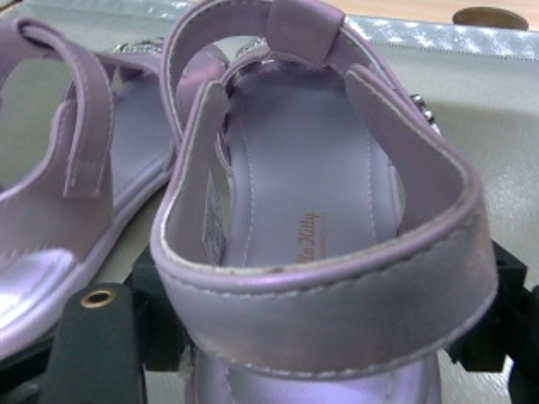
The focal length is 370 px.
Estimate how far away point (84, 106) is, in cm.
10.4
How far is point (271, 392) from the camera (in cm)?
8.1
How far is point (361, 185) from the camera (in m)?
0.13
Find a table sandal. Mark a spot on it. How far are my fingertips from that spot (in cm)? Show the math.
Where the fingertips would meet: pixel (307, 226), depth ~ 11.2 cm
Table sandal: pixel (16, 242), depth ~ 9.8 cm
Forward = object depth - fingertip depth = 9.8 - 11.2 = -1.4 cm
Right of the fingertips ~ -7.9 cm
Down from the fingertips ~ 0.3 cm
Total distance = sqrt(forward**2 + right**2 + down**2) = sqrt((-1.4)**2 + (-7.9)**2 + 0.3**2) = 8.0 cm
